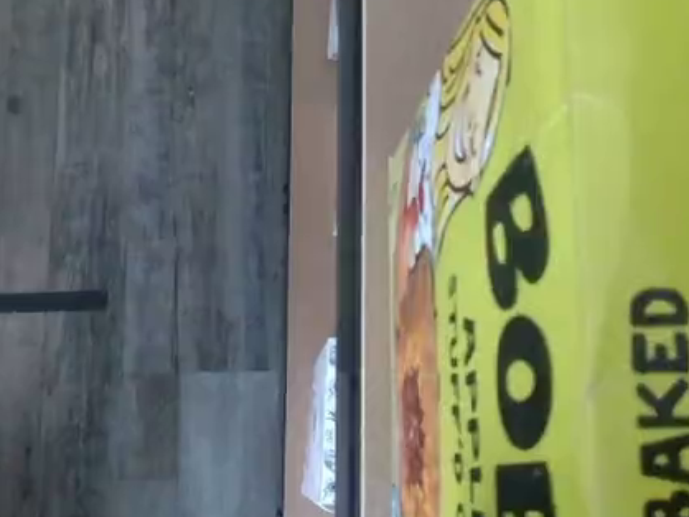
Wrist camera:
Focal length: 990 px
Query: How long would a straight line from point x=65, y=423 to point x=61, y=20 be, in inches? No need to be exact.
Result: 16
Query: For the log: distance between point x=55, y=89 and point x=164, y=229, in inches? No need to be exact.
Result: 7
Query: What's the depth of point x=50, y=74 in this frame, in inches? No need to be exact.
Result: 41
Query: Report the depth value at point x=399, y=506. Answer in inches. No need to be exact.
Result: 10
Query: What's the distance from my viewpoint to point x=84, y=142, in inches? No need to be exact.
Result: 40
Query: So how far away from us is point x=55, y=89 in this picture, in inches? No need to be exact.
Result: 41
